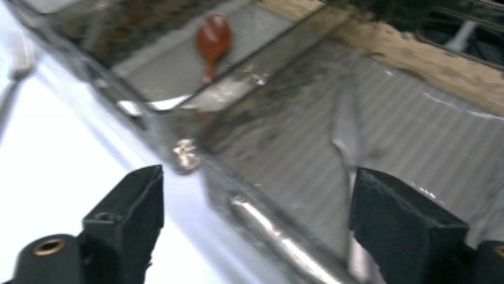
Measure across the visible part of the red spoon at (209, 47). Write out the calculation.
Real size ≈ 3.4 cm
Edge pixels: (196, 41), (223, 54)
Size in pixels = √((223 - 196)² + (54 - 41)²) = 30 px
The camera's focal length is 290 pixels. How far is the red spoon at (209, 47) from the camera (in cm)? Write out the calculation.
Distance from the camera = focal length · real size / size in pixels = 290 · 3.4 / 30 = 32.9 cm
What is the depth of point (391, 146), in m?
0.249
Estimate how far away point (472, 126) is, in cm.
25.7
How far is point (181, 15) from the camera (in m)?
0.348
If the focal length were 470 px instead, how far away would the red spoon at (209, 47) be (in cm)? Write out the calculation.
Distance from the camera = focal length · real size / size in pixels = 470 · 3.4 / 30 = 53.3 cm
